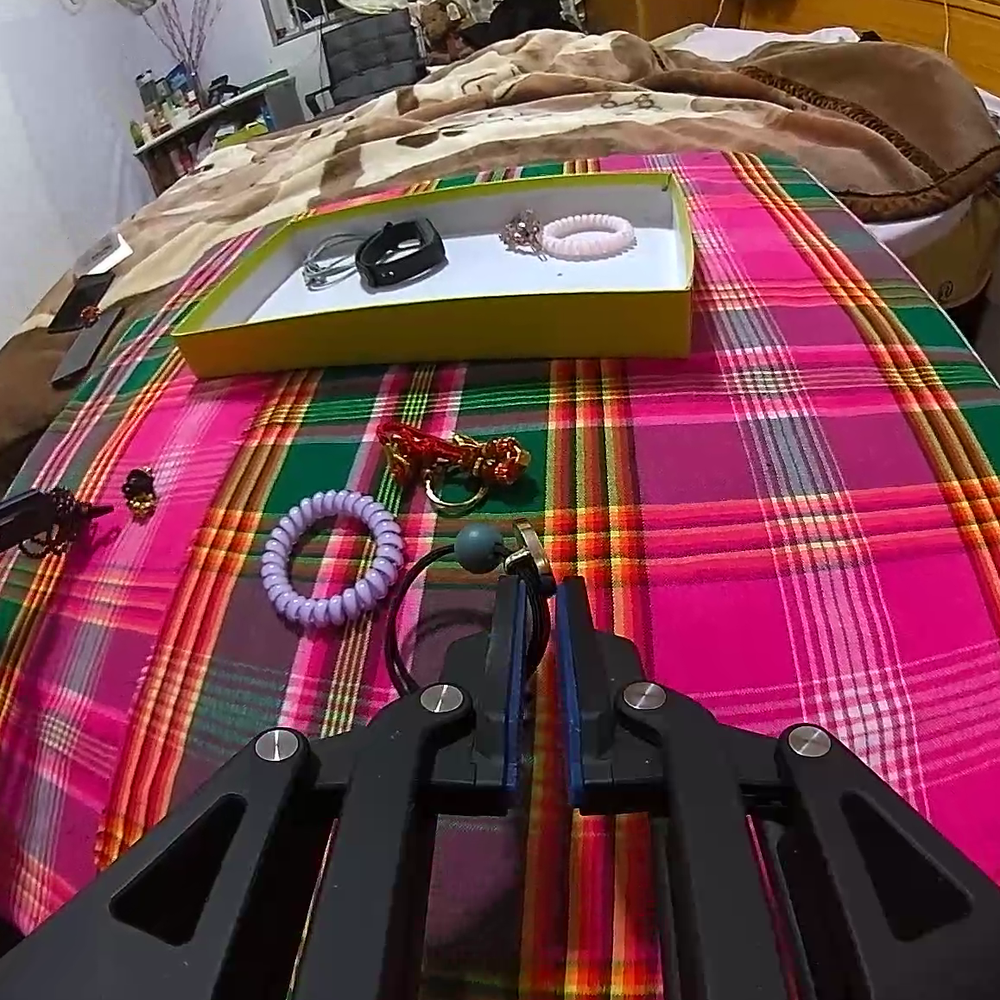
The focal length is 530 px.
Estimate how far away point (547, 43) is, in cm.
111.3
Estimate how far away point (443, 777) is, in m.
0.06
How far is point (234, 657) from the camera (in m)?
0.15
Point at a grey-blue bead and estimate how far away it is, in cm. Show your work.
Location: (477, 547)
Edges: (461, 566), (498, 529)
Size in the image = √((498 - 461)² + (566 - 529)²) = 52 px
Real size ≈ 1.3 cm
Distance from the camera = focal length × real size / size in the image = 530 × 1.3 / 52 = 13.2 cm
